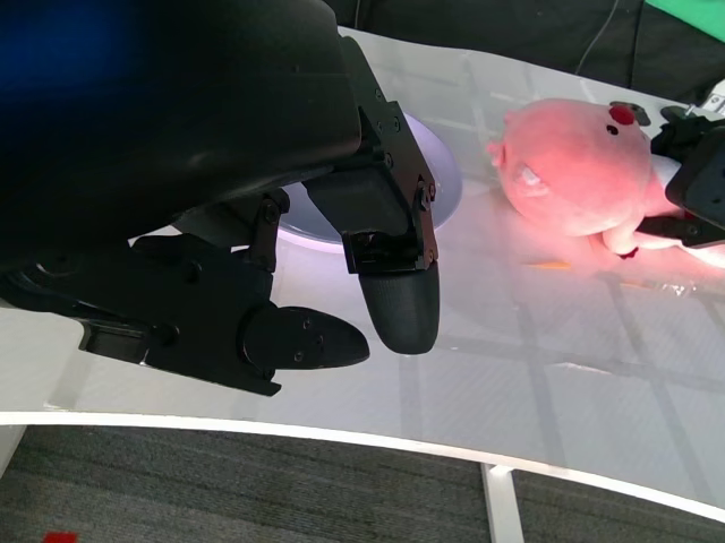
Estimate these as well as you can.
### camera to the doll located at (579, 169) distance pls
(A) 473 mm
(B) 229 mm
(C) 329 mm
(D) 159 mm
C

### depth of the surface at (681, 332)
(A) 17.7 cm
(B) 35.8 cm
B

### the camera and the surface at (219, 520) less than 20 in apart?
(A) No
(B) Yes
A

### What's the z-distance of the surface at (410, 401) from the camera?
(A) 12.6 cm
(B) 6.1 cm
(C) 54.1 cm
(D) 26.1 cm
D

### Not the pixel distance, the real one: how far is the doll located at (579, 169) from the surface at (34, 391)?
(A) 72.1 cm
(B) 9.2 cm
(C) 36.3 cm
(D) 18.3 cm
C

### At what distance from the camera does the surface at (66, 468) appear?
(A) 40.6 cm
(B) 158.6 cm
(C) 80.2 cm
C

